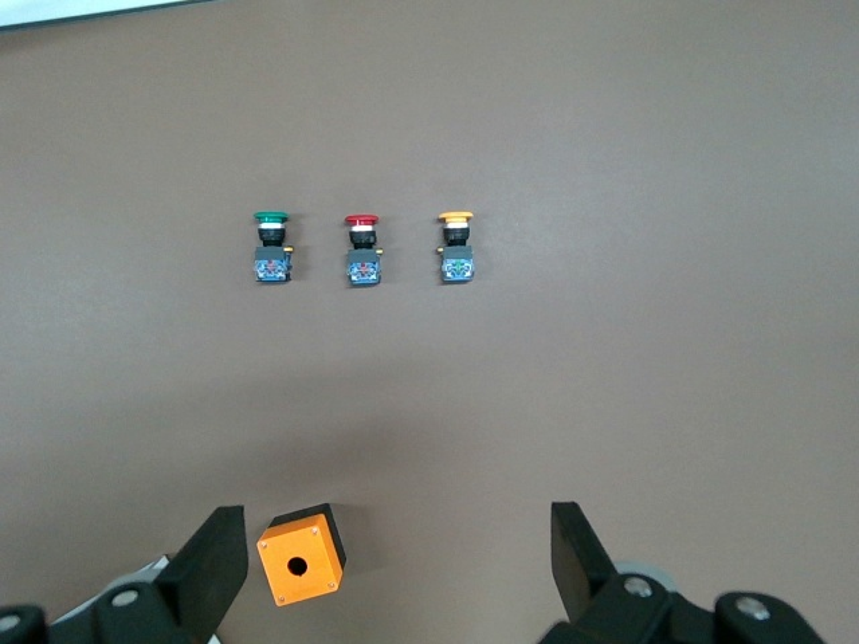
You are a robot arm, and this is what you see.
will need to grip the orange box, how wide is it
Tell me briefly.
Answer:
Somewhere near 3.6 inches.
Need depth of the orange box from the camera. Answer in a sentence.
Answer:
It's roughly 22.7 inches from the lens.
